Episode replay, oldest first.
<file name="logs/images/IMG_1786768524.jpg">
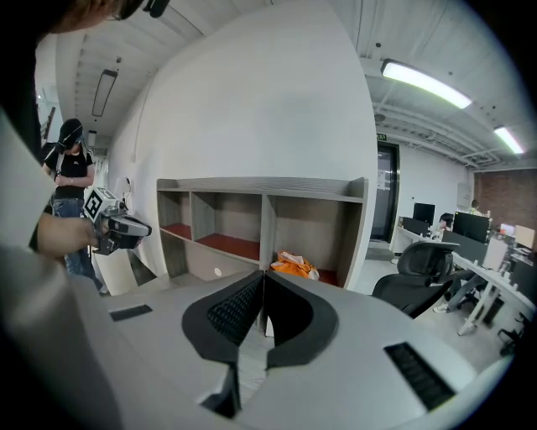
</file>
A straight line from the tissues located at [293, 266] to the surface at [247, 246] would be 20cm long.
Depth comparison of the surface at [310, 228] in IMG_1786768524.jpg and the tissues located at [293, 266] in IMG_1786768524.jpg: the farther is the surface at [310, 228] in IMG_1786768524.jpg.
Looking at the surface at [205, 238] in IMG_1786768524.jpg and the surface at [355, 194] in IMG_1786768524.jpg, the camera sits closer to the surface at [355, 194] in IMG_1786768524.jpg.
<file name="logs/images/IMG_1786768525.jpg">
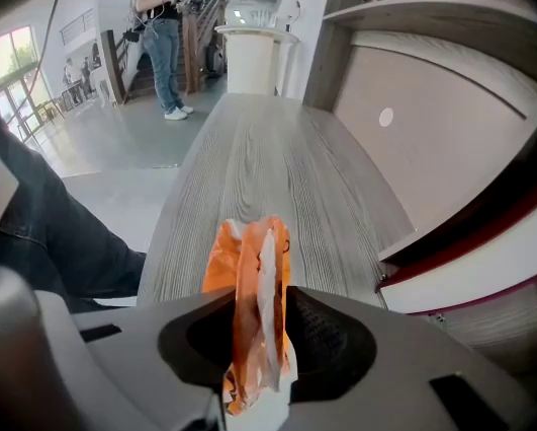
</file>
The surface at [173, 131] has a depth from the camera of 112cm.
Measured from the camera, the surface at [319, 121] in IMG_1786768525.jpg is 44cm away.
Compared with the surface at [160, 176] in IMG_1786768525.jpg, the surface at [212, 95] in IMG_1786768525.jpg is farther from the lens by 88cm.
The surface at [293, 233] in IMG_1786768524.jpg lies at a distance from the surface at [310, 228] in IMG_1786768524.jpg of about 6cm.
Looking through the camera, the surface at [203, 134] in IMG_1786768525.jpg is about 32cm away.
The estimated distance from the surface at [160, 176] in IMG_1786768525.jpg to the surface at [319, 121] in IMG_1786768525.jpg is 95cm.
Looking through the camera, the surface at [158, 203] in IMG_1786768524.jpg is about 56cm away.
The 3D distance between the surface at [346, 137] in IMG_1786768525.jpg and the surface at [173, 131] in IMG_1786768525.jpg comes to 137cm.
